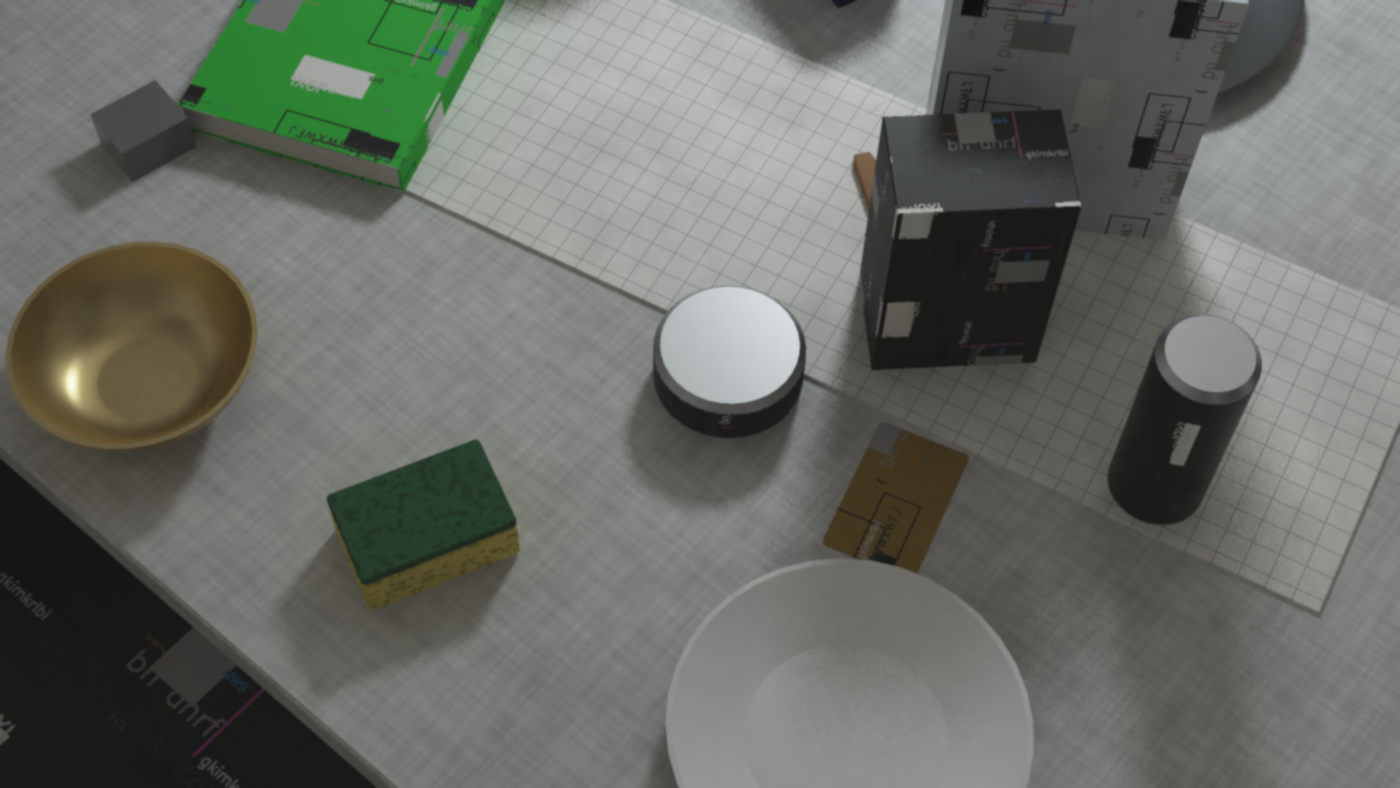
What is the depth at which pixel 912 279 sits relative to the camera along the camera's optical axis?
1.079 metres

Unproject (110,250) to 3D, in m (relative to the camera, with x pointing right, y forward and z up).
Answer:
(-0.331, 1.140, 0.081)

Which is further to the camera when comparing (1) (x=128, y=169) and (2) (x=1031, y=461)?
(1) (x=128, y=169)

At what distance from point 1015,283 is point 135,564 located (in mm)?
495

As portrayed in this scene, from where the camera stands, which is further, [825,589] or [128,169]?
[128,169]

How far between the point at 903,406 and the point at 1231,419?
199mm

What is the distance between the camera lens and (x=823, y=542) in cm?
109.7

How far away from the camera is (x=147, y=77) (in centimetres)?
126.2

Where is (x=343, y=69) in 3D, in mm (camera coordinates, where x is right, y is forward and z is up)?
(-217, 1235, 198)

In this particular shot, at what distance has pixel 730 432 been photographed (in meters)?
1.118

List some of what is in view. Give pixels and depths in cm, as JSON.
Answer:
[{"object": "box", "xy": [966, 237], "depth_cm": 105.0}]

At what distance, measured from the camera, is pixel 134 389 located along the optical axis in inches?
44.75

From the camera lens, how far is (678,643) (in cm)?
106.5

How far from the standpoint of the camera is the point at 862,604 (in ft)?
3.489

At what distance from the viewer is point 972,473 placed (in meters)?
1.122

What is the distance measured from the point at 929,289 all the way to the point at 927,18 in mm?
282

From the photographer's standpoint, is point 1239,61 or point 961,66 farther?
point 1239,61

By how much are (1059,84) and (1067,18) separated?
5.2cm
